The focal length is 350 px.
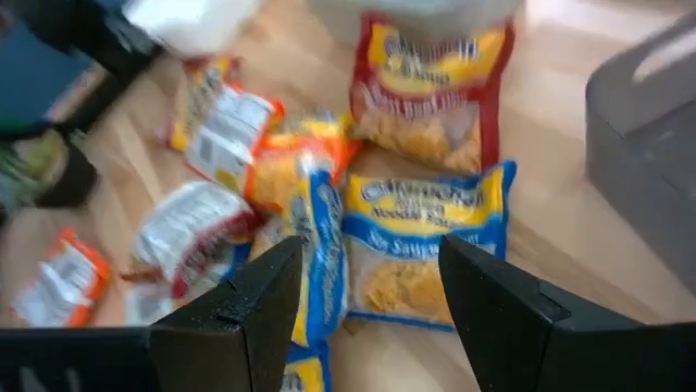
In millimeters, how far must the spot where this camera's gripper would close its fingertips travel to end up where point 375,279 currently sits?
132

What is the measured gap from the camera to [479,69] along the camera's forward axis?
23.5 cm

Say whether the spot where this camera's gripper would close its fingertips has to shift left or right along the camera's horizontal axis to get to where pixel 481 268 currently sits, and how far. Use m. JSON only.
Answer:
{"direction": "right", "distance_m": 0.020}

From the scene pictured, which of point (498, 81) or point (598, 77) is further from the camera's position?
point (498, 81)

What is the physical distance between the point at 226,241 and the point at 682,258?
31.0cm

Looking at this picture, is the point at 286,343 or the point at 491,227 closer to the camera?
the point at 286,343

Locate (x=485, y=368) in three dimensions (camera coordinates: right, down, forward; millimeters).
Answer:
(32, 39, 80)

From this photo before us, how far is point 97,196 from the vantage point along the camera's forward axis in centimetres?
49.3

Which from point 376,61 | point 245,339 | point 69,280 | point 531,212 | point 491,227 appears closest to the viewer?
point 245,339

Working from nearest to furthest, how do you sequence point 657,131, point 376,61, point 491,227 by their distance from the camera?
point 657,131 → point 491,227 → point 376,61

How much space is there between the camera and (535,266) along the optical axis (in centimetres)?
22.9

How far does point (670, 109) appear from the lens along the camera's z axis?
164mm

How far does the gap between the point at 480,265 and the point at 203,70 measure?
458mm

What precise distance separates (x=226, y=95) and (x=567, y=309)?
0.376 m

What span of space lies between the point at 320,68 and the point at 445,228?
0.253m

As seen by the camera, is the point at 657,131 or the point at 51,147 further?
the point at 51,147

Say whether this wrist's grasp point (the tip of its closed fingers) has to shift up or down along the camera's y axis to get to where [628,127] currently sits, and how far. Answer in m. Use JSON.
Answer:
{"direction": "up", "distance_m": 0.053}

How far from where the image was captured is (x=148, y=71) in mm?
570

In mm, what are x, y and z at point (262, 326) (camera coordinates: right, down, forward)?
(-16, 25, 68)

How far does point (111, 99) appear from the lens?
0.574 metres

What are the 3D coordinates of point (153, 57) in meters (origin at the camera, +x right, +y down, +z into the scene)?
(-0.317, -0.231, 0.580)

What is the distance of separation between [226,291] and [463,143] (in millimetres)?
220

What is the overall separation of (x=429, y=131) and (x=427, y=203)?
0.177 feet

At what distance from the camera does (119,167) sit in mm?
498

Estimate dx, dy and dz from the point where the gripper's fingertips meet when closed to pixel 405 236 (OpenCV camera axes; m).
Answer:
(0.029, 0.008, 0.126)

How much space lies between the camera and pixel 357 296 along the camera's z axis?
0.248m

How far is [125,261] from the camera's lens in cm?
41.0
